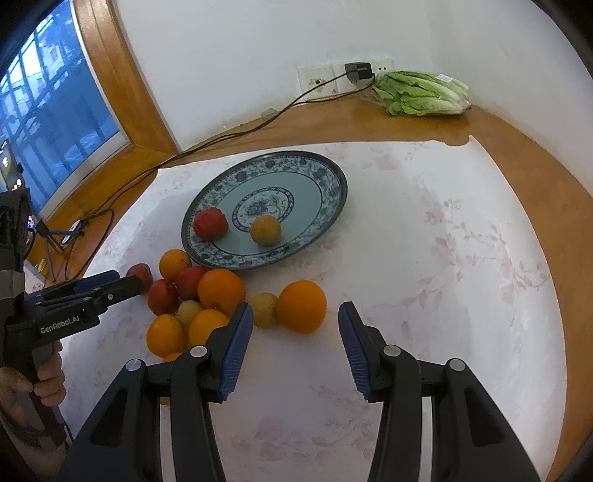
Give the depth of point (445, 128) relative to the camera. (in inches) The depth is 11.4 in.
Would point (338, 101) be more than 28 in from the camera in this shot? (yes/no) No
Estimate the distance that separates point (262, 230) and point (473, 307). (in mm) 171 mm or so.
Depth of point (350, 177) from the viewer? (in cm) Point (350, 177) sits about 23.6 cm away.
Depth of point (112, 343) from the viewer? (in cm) The camera is 16.9 cm from point (112, 343).
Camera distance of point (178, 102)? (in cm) 38.5 cm or so.
